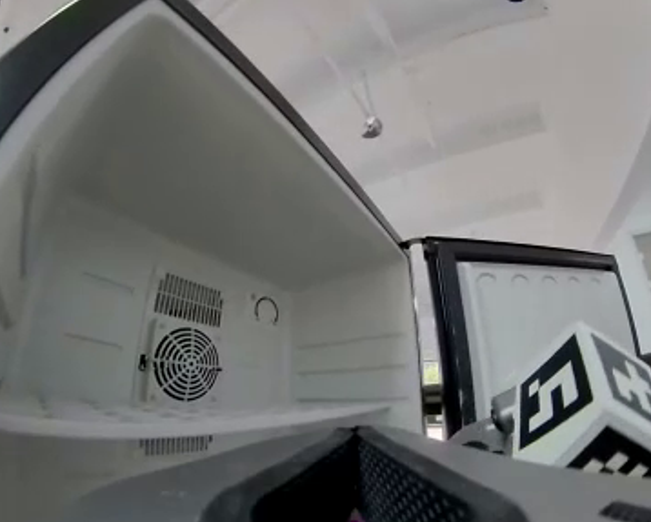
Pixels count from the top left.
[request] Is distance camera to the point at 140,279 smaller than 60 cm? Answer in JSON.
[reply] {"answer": true}
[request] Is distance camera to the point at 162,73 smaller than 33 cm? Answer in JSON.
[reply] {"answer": true}
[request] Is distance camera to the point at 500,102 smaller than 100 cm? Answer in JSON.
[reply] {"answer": false}
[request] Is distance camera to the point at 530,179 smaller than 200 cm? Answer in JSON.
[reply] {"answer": false}
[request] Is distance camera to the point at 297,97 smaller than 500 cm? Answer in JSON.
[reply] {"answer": true}
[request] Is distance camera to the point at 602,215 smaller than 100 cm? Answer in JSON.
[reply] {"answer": false}
